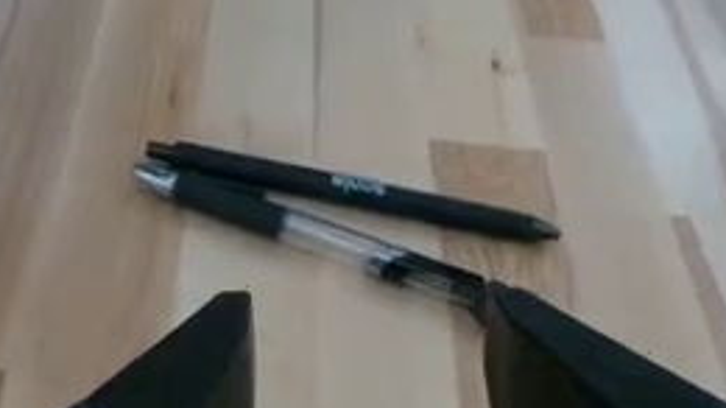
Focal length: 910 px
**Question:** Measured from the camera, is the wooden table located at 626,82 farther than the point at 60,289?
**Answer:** Yes.

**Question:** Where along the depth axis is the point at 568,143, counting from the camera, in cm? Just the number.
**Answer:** 36.3

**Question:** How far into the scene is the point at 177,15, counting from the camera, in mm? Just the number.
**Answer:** 365

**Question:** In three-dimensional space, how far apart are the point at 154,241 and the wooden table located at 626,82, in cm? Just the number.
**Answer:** 22.0

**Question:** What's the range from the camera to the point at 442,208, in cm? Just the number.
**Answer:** 31.6

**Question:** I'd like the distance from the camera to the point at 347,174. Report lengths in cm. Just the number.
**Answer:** 32.7

